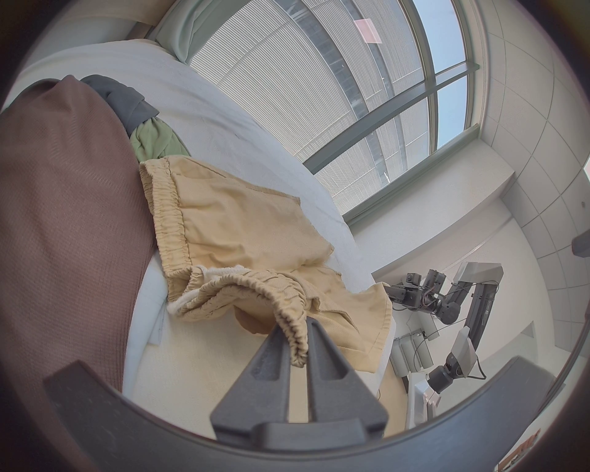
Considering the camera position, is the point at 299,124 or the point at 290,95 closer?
the point at 290,95

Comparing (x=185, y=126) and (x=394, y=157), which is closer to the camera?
(x=185, y=126)

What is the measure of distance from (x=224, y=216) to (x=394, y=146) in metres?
2.055

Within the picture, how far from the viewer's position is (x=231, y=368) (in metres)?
0.125

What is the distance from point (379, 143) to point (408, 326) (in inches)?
106.11

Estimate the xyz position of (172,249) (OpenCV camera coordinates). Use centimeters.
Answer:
(-11.5, 1.2, 12.5)

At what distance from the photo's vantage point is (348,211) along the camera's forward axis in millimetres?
2121

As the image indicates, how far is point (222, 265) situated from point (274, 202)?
0.786ft

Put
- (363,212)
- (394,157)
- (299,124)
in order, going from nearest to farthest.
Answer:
(299,124) → (394,157) → (363,212)

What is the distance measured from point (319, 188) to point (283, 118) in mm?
632

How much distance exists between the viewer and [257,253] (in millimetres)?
205

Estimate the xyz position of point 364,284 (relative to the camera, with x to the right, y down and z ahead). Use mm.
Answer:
(344, 238, 729)

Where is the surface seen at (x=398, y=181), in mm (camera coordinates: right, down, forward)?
(1370, -733, 1803)

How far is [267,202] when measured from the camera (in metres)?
0.330

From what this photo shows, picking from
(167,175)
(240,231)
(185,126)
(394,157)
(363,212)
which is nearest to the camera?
(167,175)

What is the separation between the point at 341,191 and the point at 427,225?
1.194 meters

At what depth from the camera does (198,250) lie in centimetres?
14.7

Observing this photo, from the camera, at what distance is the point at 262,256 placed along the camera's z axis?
211 millimetres

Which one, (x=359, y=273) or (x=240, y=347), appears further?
(x=359, y=273)

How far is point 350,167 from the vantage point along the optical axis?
5.230 feet

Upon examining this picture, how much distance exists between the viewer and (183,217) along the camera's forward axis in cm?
13.9

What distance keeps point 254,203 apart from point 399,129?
1.933 metres

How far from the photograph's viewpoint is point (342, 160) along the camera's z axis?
1.490 metres
